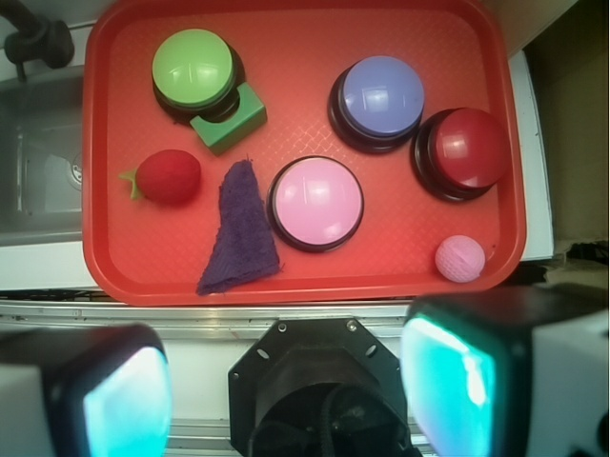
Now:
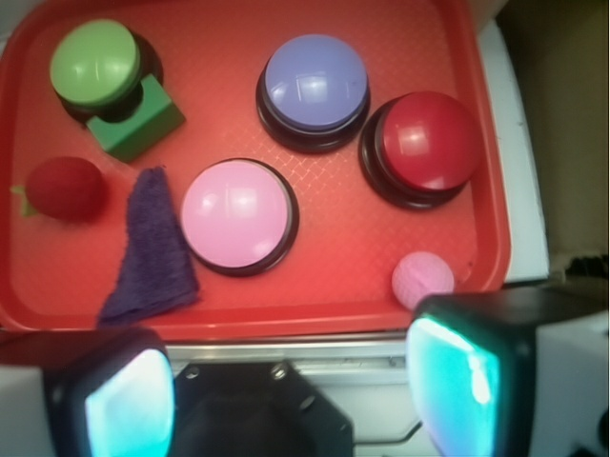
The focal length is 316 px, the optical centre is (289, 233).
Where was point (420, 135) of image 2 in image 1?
[461, 142]
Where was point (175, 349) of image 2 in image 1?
[264, 310]
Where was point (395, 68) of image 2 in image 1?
[440, 83]
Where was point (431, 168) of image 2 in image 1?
[468, 170]
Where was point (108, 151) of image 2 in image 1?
[209, 147]
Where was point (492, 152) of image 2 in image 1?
[516, 158]
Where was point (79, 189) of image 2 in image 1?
[186, 178]
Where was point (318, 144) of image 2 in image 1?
[380, 146]
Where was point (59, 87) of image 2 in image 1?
[162, 87]
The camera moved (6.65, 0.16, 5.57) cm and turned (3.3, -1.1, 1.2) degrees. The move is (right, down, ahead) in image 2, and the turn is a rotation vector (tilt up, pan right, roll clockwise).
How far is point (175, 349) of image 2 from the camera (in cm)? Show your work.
Same point in image 1: (264, 310)
Lens distortion: small
Corrected for the turn = (264, 310) rotated by (-3.3, 1.1, -1.2) degrees = (272, 330)
Shift in x = 272 - 175 = 97 px
Pixels from centre = 272 - 289 = -17 px
Depth = (focal length * move right - pixels from centre * move ahead) / shift = (316 * 6.65 - (-17) * 5.57) / 97 = (2101.4 - (-94.69)) / 97 = 2196.09 / 97 = 22.6 cm
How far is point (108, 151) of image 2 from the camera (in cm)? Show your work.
Same point in image 1: (209, 147)
Lens distortion: too large to triangulate
Estimated depth: about 22.4 cm
